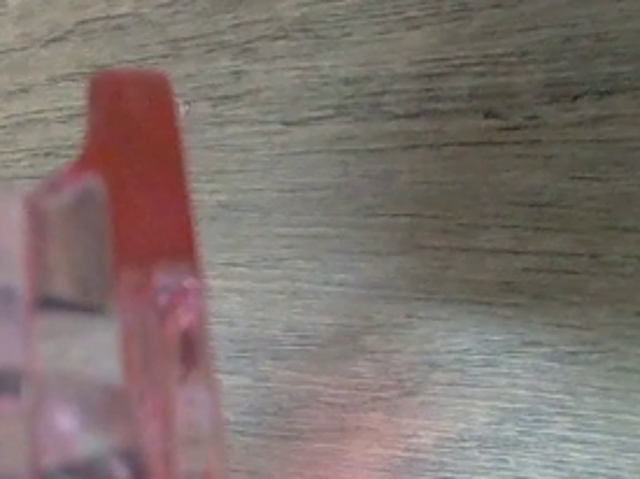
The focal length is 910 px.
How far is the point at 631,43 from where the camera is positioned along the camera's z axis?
0.365ft

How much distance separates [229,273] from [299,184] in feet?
0.06

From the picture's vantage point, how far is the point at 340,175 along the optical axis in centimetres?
12.5

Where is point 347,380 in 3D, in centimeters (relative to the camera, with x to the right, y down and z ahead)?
(0.4, 2.0, 13.3)

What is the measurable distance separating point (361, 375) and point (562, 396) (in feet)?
0.09

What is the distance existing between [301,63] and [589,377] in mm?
55

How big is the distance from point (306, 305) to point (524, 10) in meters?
0.05

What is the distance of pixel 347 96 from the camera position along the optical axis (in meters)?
0.12

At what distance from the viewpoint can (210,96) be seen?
0.419ft

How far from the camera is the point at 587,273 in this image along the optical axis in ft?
0.39

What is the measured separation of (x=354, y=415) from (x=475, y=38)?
55 millimetres

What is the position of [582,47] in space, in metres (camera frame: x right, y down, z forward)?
(0.030, -0.022, 0.113)

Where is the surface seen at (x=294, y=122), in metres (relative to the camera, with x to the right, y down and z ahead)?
(-0.004, -0.016, 0.125)

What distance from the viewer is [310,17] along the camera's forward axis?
4.76 inches

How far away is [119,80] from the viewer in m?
0.13

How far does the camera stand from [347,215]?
0.13m

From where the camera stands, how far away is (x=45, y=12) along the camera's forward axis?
132mm
